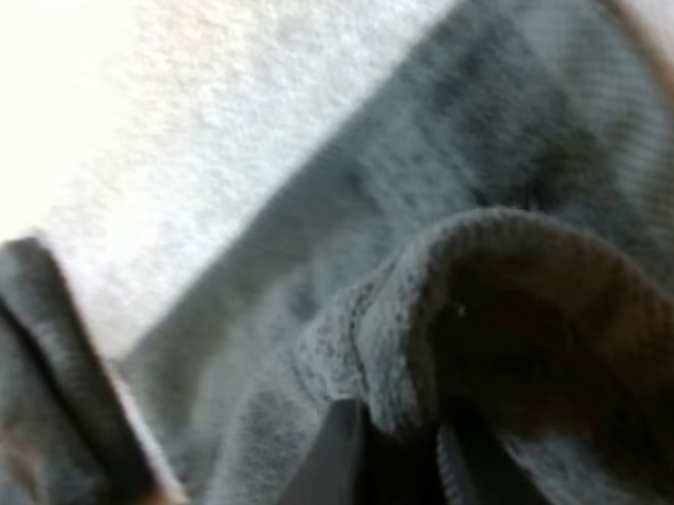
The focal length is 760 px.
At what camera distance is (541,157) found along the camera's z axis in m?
0.173

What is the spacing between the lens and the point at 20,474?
36.3 cm

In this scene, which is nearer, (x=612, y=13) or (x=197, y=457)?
(x=612, y=13)

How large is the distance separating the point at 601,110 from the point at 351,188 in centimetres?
9.0

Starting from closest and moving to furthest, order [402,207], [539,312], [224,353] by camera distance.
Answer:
[539,312] < [402,207] < [224,353]

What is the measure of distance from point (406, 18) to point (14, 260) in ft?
0.886

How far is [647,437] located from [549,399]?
0.021 metres

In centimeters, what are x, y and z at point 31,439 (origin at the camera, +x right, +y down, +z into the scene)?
(-14.3, 8.8, 36.0)

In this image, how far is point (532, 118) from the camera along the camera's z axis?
0.569ft

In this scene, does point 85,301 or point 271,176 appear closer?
point 271,176

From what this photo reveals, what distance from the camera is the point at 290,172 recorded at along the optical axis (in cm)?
25.5

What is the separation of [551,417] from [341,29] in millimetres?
126

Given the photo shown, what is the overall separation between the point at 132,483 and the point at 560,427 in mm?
269

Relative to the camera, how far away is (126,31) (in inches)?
12.15

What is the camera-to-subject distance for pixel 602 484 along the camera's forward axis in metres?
0.154

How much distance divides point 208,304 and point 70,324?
11.2cm

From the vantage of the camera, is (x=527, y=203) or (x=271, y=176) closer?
(x=527, y=203)

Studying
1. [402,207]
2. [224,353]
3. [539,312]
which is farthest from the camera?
[224,353]

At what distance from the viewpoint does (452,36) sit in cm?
19.1

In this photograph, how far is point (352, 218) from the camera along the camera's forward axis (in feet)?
0.782

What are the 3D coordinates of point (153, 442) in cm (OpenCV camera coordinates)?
(-8.8, 9.1, 36.6)

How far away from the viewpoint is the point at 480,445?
92mm

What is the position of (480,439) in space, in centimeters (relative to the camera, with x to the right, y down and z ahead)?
(1.8, 2.3, 9.3)
